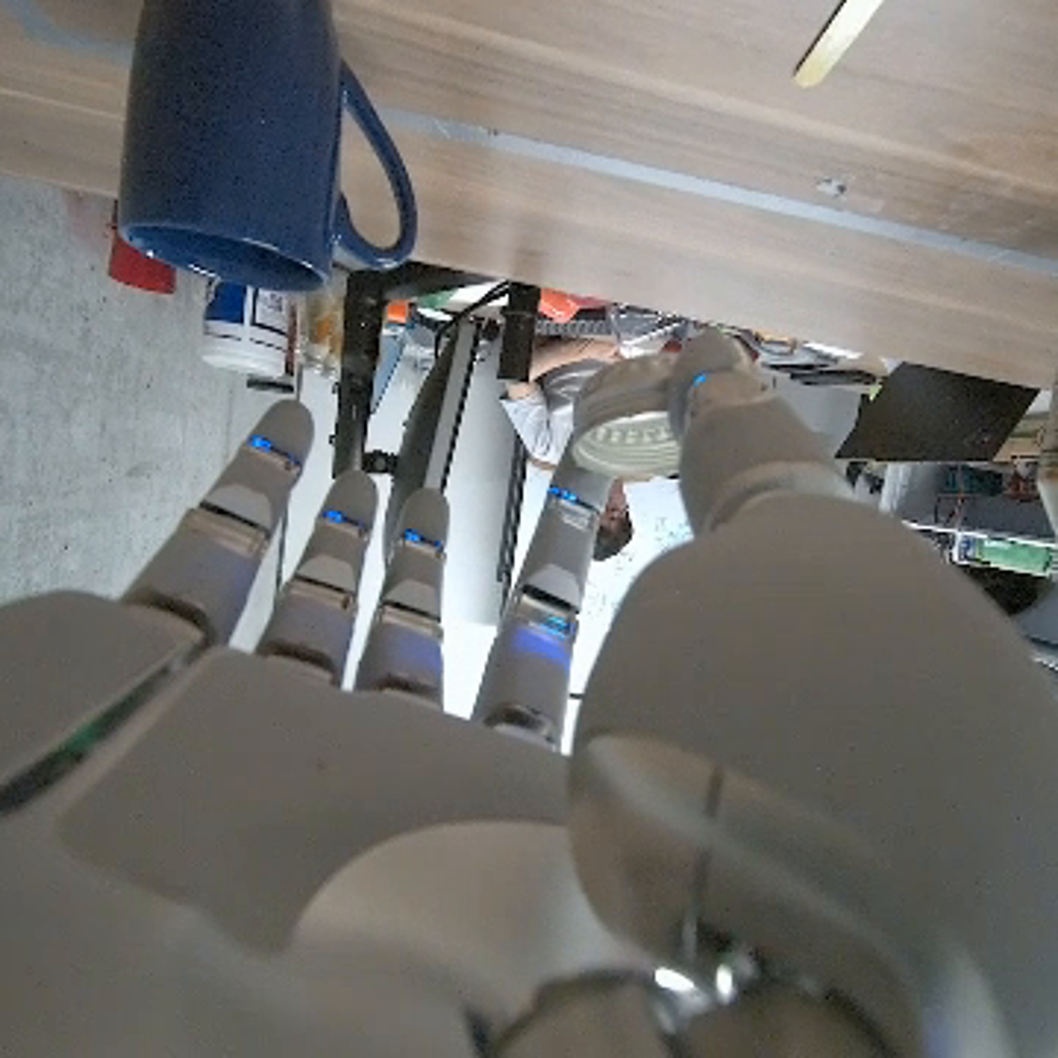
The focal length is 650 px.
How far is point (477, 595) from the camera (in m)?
2.352
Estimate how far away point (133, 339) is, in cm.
97.9
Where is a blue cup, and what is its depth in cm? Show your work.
Position in the image: (239, 145)
Edge pixels: (121, 146), (395, 146)
Span in the image = 395 - 121 = 274 px
Physical span ≈ 11.0 cm
Distance from the camera = focal length × physical span / span in the image = 650 × 11.0 / 274 = 26.1 cm
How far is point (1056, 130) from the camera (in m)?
0.281
